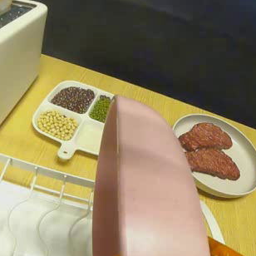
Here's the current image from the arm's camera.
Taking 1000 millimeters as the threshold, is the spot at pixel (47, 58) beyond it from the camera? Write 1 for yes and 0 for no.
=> 0
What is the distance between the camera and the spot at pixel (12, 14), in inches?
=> 14.7
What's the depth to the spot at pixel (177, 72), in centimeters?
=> 61.3
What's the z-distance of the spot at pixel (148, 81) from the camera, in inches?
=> 25.3
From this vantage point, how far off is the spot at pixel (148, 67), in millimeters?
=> 617
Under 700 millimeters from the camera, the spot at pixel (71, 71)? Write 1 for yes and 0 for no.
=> 1
